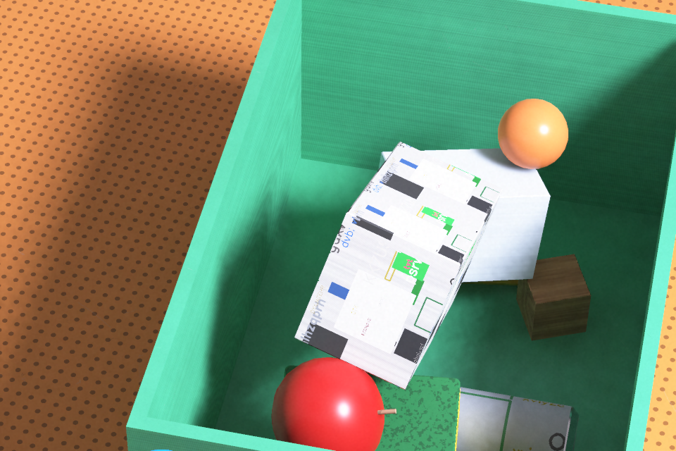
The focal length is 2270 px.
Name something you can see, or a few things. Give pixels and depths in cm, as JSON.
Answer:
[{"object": "cube", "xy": [554, 299], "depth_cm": 139.9}, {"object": "ball", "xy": [532, 133], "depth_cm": 136.2}]

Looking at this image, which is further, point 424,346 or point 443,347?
point 443,347

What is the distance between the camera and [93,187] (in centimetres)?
151.3

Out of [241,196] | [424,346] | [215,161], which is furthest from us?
[215,161]

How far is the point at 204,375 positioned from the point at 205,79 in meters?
0.336

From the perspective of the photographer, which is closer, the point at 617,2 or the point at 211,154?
the point at 211,154

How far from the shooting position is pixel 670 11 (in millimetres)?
1643

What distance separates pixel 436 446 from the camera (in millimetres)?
1264

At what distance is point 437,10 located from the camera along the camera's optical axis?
4.628 feet

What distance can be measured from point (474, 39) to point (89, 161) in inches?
11.23

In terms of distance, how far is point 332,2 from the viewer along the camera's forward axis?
142.4 centimetres

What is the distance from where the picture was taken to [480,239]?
133.0 centimetres

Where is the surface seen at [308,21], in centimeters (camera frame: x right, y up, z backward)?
(-1.9, 12.9, -144.0)

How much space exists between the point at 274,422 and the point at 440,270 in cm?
12.4

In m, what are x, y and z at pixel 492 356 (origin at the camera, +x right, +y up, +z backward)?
(0.096, -0.081, -1.413)

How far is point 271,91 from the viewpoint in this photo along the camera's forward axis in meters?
1.374

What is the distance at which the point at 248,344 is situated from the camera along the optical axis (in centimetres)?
141.7

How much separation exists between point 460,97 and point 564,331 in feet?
0.543
